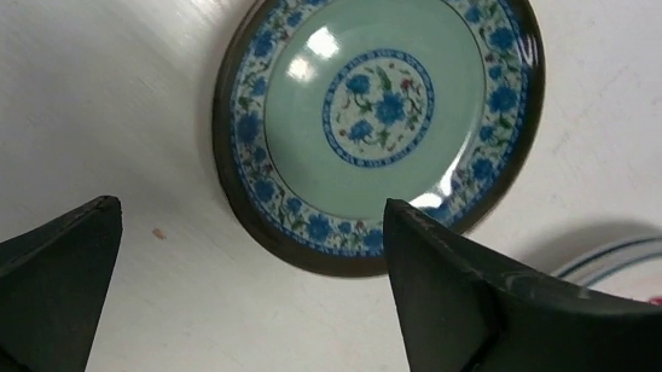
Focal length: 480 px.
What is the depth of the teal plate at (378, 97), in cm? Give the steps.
Real size ≈ 14.7 cm
Edge pixels: (220, 177), (533, 16)
Apparent size = √((533 - 220)² + (177 - 16)²) = 352 px
Distance = focal length × real size / apparent size = 480 × 14.7 / 352 = 20.0 cm
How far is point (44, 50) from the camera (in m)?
0.182
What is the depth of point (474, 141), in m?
0.222
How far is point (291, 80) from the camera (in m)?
0.196
